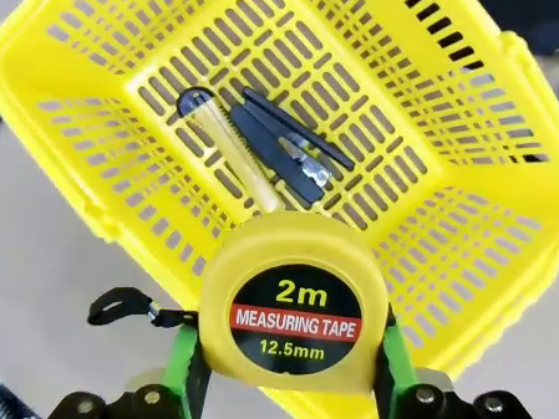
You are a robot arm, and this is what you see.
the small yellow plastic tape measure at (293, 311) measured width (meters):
0.051
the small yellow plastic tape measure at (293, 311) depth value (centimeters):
11.9
